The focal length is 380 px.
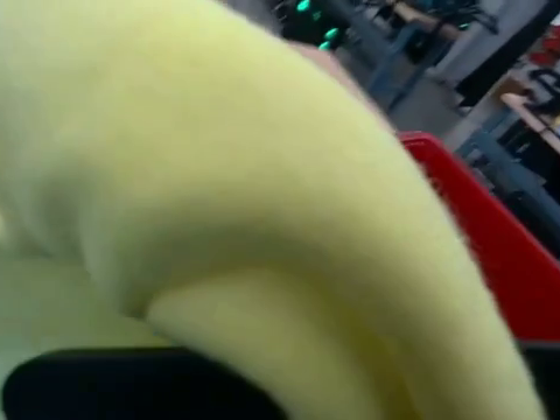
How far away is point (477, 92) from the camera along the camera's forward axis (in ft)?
13.530

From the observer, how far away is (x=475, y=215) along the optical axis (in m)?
0.600

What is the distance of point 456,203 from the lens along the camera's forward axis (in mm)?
603

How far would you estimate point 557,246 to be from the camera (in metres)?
2.321

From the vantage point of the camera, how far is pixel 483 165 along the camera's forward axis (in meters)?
2.728

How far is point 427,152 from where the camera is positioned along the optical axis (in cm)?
59.7
